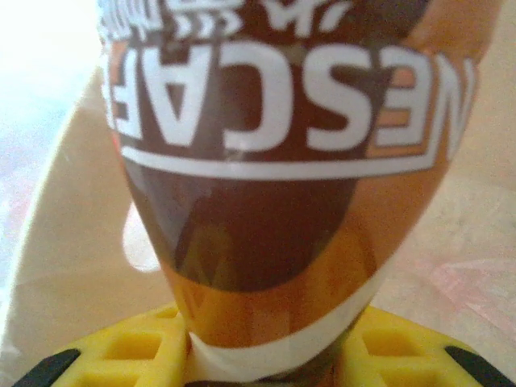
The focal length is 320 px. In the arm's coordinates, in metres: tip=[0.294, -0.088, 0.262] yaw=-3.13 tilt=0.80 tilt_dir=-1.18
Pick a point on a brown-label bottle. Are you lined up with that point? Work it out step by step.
Brown-label bottle: pixel (282, 162)
Where the gripper would land if lowered straight down: (347, 290)
Error right in the image ≈ 0.023 m (measured in the arm's xy plane; from this camera angle, the point appears left of the landing spot)
Error up in the image ≈ 0.027 m
Image right, in the arm's axes = (cos(yaw), sin(yaw)) = (cos(-3.13), sin(-3.13)) = (-1.000, -0.012)
Image up, in the arm's axes = (-sin(yaw), cos(yaw)) = (0.012, -1.000)
Move = error right × image right + error up × image up = 0.023 × (-1.000, -0.012) + 0.027 × (0.012, -1.000) = (-0.023, -0.027) m
New position = tip + move = (0.294, -0.088) + (-0.023, -0.027) = (0.271, -0.115) m
Length of the move = √((-0.023)² + (-0.027)²) = 0.035 m
Lined up (within 0.02 m)? 0.035 ≥ 0.02, so no
